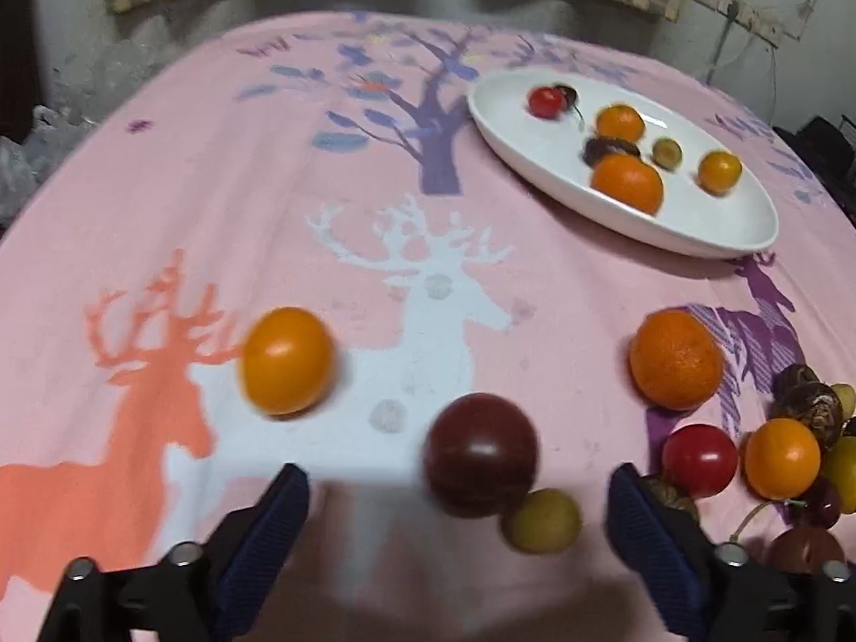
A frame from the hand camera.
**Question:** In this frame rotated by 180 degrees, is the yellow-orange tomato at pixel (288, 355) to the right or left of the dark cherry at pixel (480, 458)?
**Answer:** Right

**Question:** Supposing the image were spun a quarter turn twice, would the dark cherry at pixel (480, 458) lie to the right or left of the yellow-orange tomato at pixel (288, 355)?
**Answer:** Left

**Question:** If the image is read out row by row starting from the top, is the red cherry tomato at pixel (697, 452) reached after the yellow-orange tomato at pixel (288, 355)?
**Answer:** Yes

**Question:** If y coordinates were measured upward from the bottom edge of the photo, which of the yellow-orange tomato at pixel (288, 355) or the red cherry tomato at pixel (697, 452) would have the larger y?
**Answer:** The yellow-orange tomato

